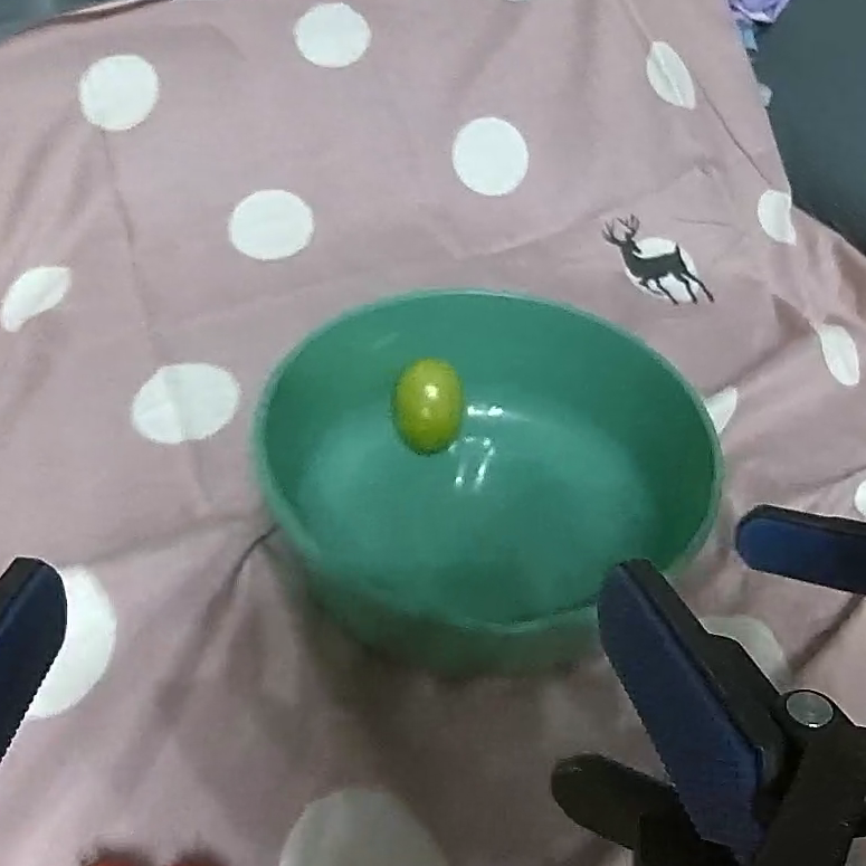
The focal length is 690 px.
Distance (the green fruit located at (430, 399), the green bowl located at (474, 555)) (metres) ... 0.084
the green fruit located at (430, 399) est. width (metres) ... 0.038
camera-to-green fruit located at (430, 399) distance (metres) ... 0.354
